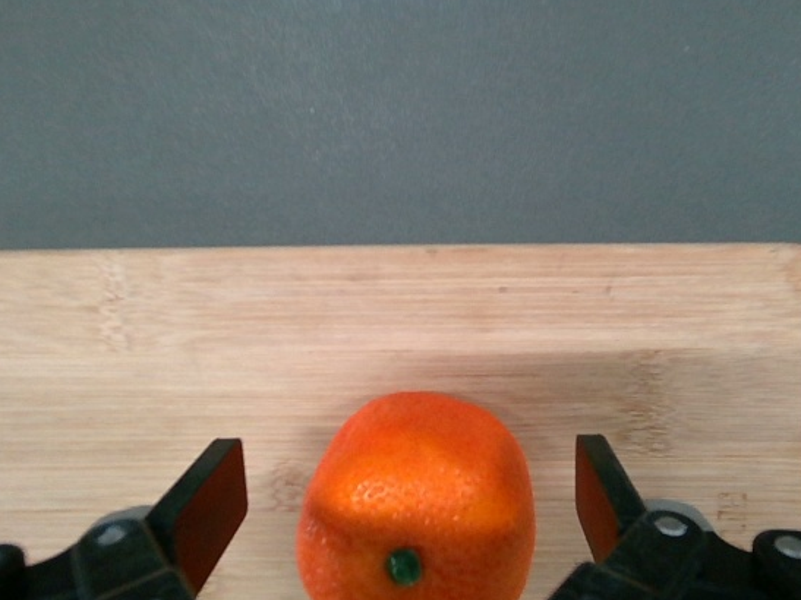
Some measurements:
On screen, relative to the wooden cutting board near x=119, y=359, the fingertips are lower.
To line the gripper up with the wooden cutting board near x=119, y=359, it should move 0.105 metres to the left and 0.024 metres up.
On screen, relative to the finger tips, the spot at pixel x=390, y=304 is higher.
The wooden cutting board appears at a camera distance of 0.197 metres.
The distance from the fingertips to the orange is 0.027 metres.
